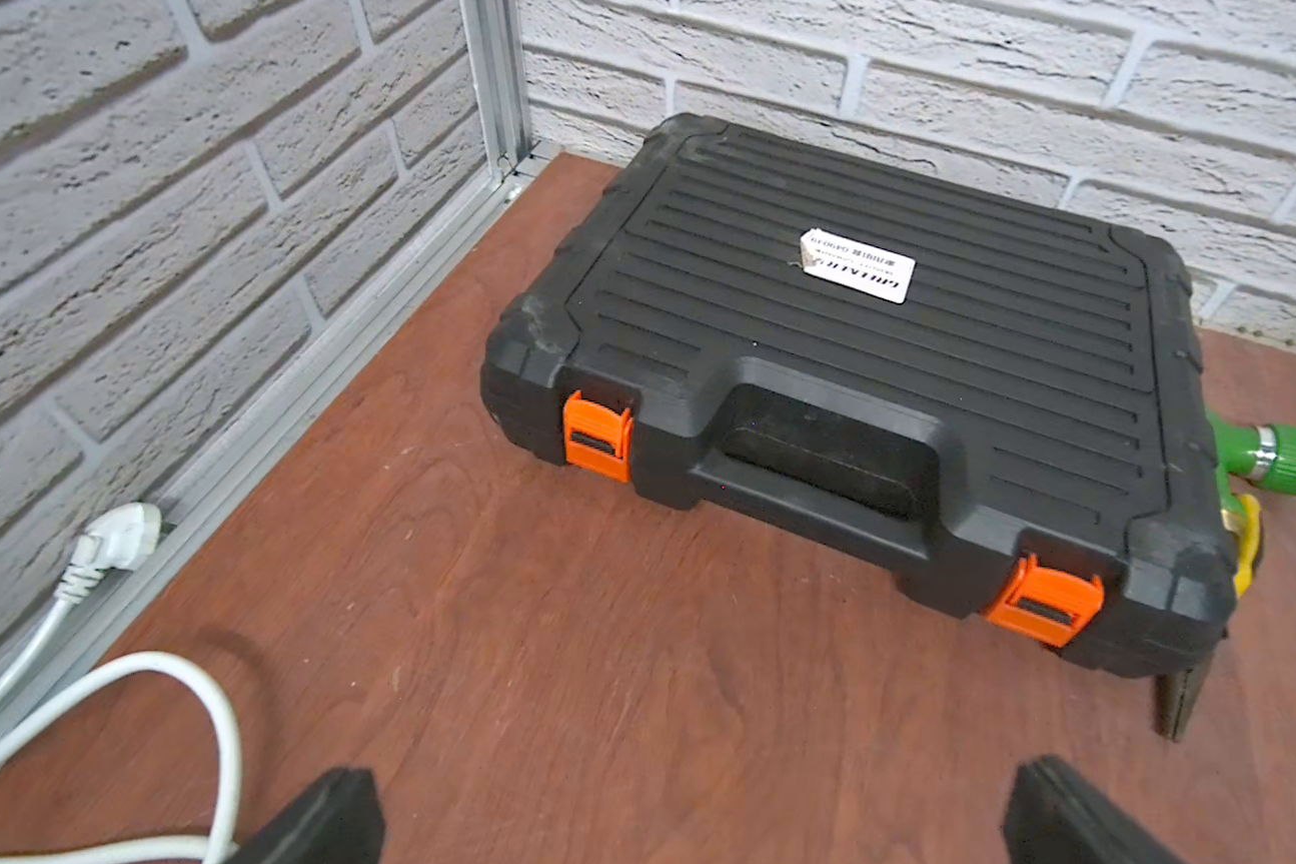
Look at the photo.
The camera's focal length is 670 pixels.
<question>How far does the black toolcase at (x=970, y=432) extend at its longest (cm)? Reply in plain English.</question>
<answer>Along its longest axis, the black toolcase at (x=970, y=432) measures 35.0 centimeters.</answer>
